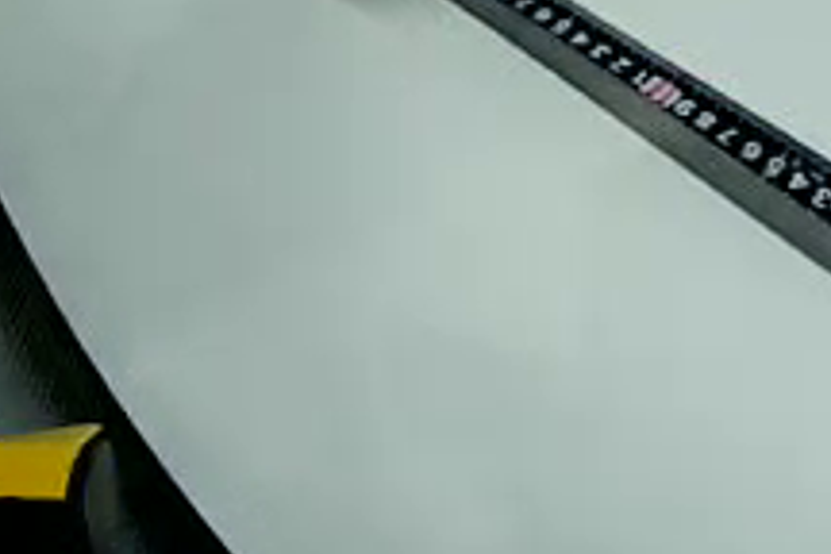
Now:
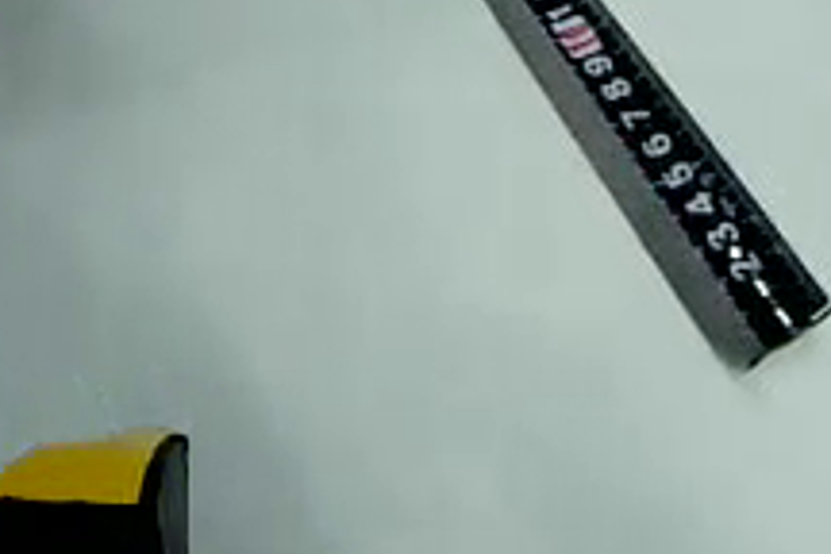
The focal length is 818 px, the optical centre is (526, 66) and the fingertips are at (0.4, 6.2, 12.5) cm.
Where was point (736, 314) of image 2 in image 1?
out of view
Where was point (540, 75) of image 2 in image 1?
[645, 132]
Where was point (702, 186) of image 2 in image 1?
[794, 169]
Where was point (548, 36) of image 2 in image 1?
[640, 98]
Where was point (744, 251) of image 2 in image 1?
out of view
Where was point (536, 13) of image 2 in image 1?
[624, 83]
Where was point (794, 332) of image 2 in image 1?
out of view
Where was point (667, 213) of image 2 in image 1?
[782, 197]
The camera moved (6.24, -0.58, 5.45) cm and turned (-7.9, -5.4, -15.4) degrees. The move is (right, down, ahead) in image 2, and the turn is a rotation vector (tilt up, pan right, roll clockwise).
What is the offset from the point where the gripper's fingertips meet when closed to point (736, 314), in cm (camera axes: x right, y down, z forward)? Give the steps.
In image 1: out of view, so can't triangulate
Depth ≈ 18.6 cm
Right of the camera ≈ 5.0 cm
Down from the camera ≈ 6.0 cm
From the fingertips = (right, down, depth) - fingertips = (5.0, 6.0, 18.6) - (0.4, 6.2, 12.5) = (4.6, -0.2, 6.1) cm
Between the fingers? no
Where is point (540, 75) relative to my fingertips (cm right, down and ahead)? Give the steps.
In image 1: (645, 132)
Lens distortion: small
Without the rotation = (645, 132) rotated by (7.9, 5.4, 15.4) degrees = (716, 61)
Disparity in x = 716 - 540 = 176 px
Pixels from centre = 716 - 526 = 190 px
Depth = (focal length * move right - pixels from centre * move ahead) / disparity = (818 * 6.24 - 190 * 5.45) / 176 = (5104.32 - 1035.5) / 176 = 4068.82 / 176 = 23.1 cm
Right of the camera = (x - centre x) * depth / focal length = (540 - 526) * 23.1 / 818 = 0.4 cm
Down from the camera = (y - centre y) * depth / focal length = (75 - 66) * 23.1 / 818 = 0.3 cm
From the fingertips = (right, down, depth) - fingertips = (0.4, 0.3, 23.1) - (0.4, 6.2, 12.5) = (0.0, -5.9, 10.6) cm
Between the fingers? no
